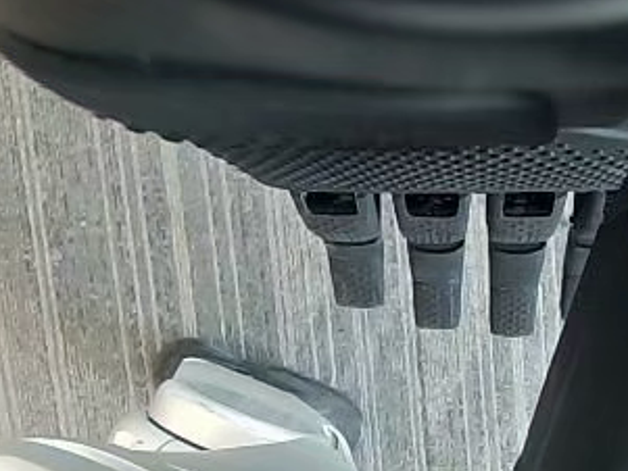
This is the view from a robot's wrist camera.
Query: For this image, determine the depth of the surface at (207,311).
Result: 581 mm
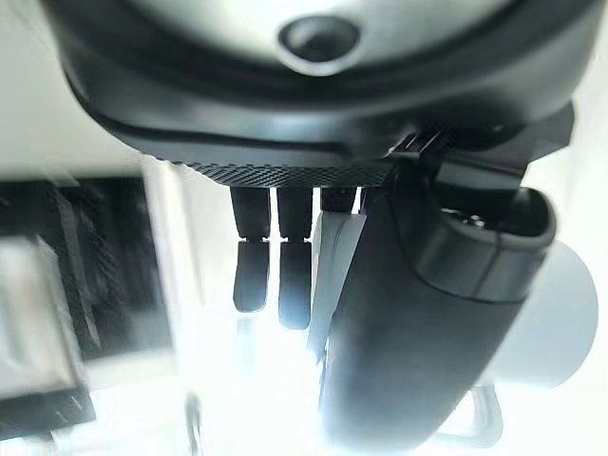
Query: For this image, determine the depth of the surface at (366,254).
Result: 70 mm
